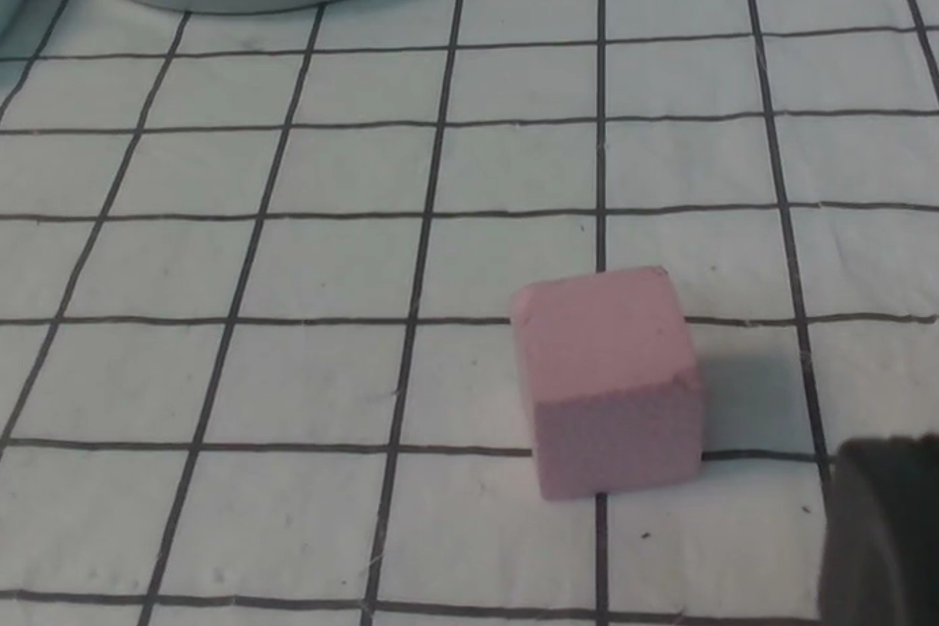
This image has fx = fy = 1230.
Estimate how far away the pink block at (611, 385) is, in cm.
26.6
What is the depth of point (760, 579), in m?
0.25
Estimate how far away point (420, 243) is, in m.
0.34
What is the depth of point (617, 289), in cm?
26.3
